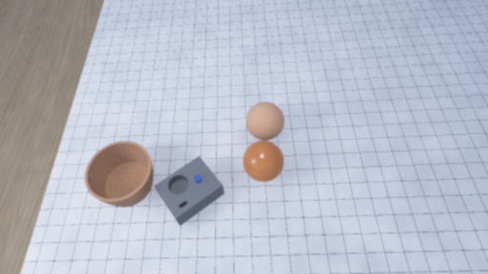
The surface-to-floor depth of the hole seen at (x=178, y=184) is 1.9 centimetres.
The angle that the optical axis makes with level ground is 59 degrees.
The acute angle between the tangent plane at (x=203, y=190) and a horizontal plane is 1 degree.
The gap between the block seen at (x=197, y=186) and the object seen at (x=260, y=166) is 4.3 centimetres.
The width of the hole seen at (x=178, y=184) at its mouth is 3.3 centimetres.
